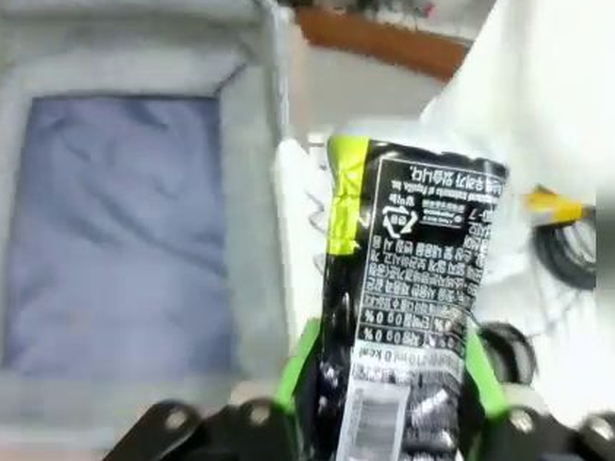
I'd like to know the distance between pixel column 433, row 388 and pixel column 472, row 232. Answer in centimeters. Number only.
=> 4.0
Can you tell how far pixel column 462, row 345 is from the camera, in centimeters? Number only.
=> 12.3
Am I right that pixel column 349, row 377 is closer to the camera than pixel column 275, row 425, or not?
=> No.
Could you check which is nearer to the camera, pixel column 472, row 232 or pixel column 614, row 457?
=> pixel column 614, row 457
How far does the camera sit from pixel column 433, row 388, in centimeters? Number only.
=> 12.4
